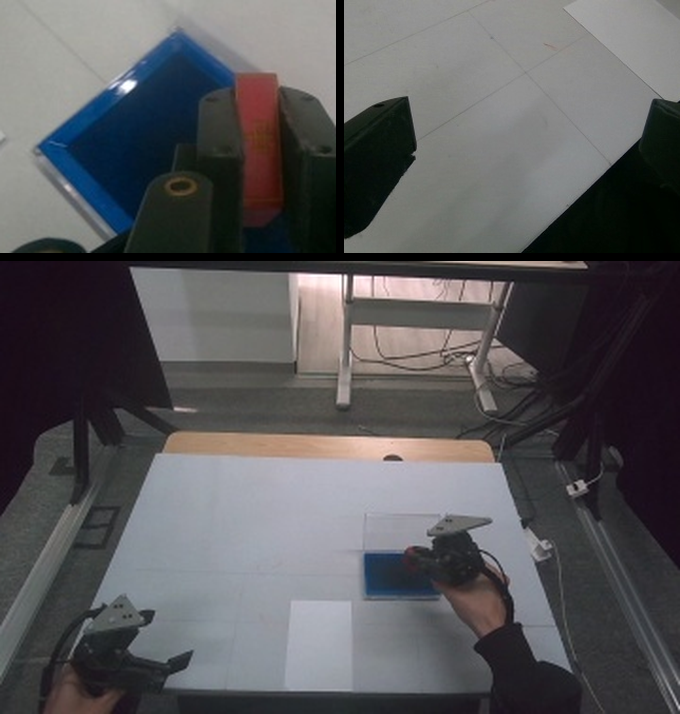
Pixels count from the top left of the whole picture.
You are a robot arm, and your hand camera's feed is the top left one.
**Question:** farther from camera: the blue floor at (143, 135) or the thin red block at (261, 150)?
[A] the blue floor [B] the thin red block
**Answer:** [A] the blue floor

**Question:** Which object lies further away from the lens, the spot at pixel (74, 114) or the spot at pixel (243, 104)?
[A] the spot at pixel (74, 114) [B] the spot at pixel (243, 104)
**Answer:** [A] the spot at pixel (74, 114)

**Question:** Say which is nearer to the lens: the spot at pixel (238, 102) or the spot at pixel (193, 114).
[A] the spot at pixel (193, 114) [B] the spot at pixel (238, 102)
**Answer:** [B] the spot at pixel (238, 102)

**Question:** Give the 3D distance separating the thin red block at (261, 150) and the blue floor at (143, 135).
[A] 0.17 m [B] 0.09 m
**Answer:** [B] 0.09 m

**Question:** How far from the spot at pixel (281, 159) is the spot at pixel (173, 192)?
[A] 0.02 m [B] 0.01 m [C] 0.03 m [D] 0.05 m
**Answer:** [C] 0.03 m

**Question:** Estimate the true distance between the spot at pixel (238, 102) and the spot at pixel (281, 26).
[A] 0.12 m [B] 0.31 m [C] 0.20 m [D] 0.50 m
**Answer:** [A] 0.12 m

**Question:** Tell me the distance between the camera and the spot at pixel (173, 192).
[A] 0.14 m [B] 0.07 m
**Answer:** [B] 0.07 m

